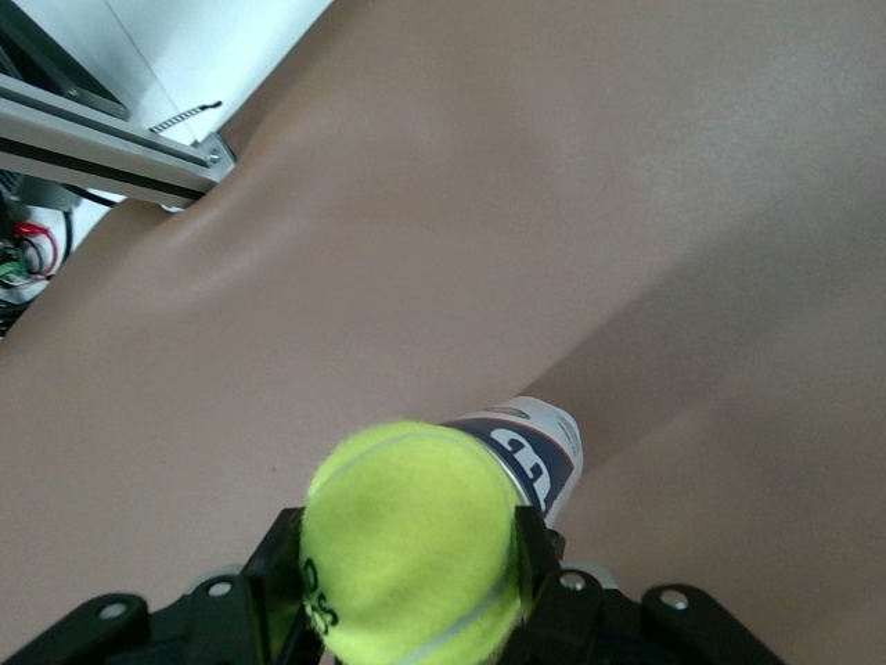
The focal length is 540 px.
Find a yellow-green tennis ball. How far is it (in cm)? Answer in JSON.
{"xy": [407, 557], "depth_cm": 12.7}
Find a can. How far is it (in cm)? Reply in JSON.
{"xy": [530, 435], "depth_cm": 25.0}
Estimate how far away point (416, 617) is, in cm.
12.4
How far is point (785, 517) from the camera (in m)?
0.357
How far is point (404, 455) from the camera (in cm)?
14.2
